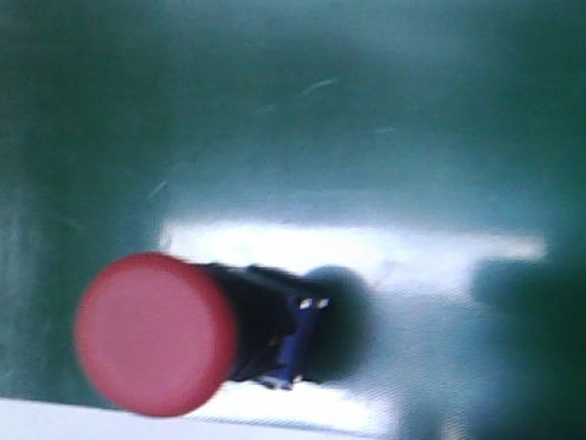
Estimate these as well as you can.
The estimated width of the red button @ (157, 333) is 0.03 metres.
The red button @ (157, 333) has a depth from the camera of 0.12 metres.
